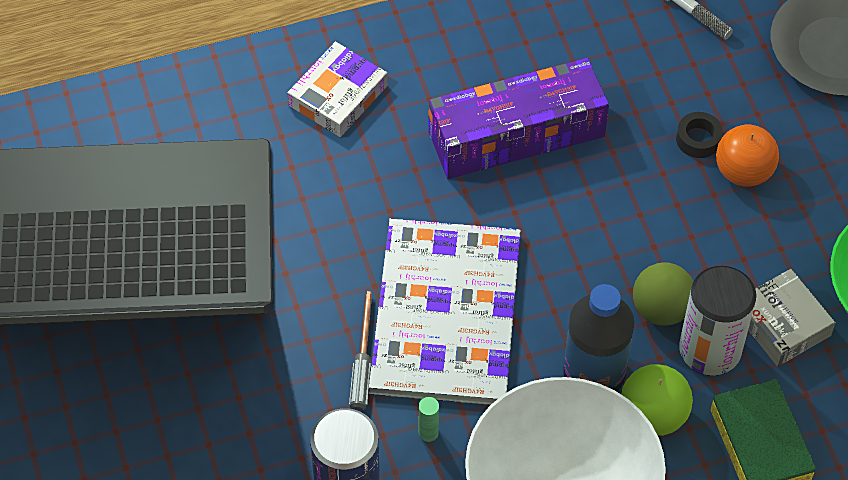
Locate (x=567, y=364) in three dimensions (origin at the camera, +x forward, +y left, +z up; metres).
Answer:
(2.220, -0.148, -0.129)

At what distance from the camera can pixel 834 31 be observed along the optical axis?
97.98 inches

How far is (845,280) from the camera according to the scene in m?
2.294

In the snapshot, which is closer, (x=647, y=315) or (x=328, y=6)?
(x=647, y=315)

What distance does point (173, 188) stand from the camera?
2.361m

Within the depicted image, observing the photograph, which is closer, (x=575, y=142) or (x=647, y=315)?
(x=647, y=315)

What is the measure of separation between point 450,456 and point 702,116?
0.503 metres

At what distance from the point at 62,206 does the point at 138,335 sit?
181 mm

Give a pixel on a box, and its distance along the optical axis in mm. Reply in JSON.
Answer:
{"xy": [788, 318], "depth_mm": 2255}

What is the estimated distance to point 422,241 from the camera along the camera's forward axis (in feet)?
7.620

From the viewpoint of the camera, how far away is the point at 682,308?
2242mm

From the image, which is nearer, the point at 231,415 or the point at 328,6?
the point at 231,415

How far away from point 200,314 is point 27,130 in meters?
0.446

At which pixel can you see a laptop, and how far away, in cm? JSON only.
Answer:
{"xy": [135, 231], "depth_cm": 233.1}

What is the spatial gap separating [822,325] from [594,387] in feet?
0.871

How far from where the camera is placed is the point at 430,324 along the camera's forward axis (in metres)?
2.268

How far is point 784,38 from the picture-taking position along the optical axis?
247.2 cm

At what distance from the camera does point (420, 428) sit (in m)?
2.196

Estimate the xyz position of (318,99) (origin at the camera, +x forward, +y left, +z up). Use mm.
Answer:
(2407, 118, 158)
